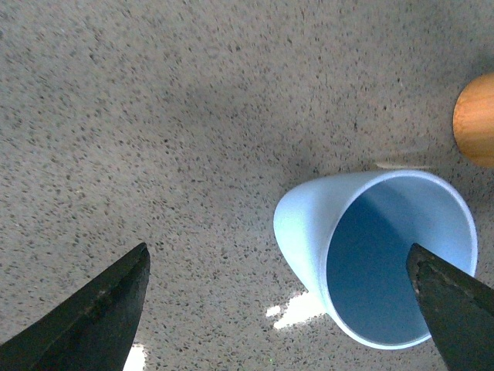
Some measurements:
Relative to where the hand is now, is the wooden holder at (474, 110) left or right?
Right
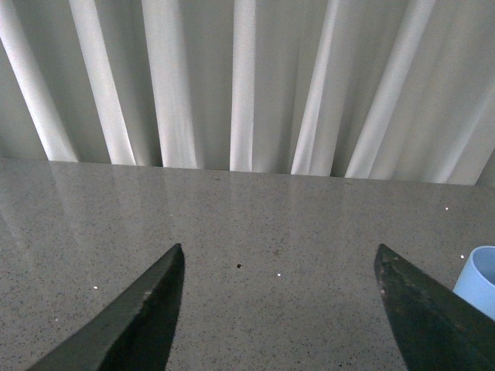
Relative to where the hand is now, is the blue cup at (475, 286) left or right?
Right
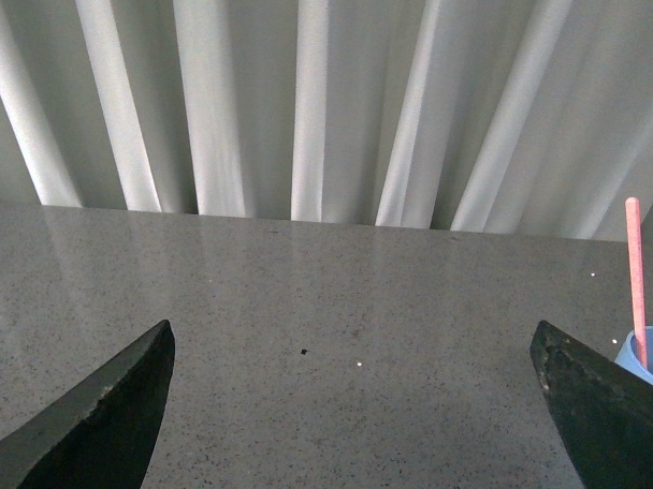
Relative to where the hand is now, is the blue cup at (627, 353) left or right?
Right
